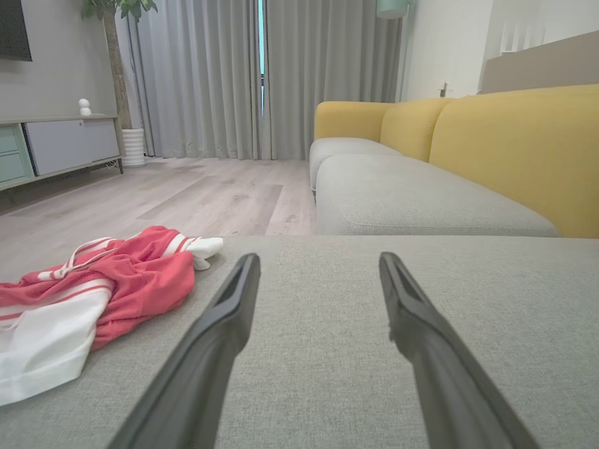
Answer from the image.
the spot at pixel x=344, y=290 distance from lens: 33.1 cm
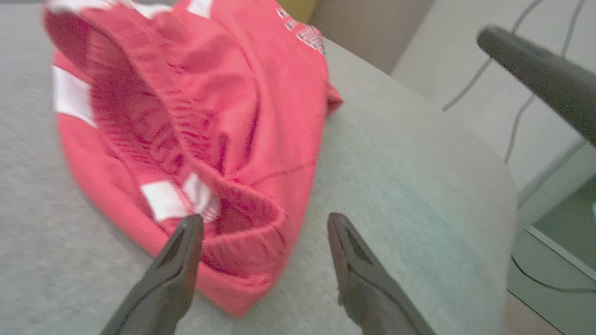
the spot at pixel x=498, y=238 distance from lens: 29.0 cm
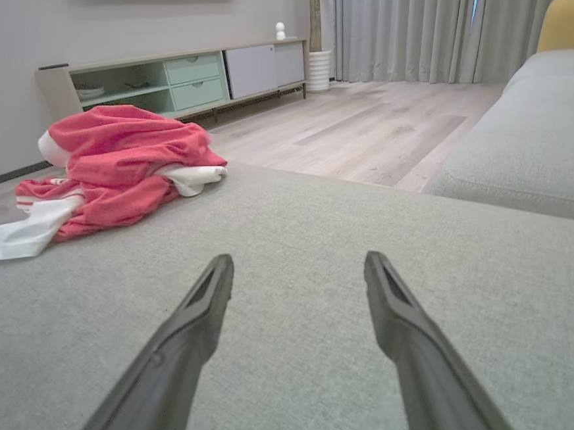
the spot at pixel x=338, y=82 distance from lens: 378.7 cm
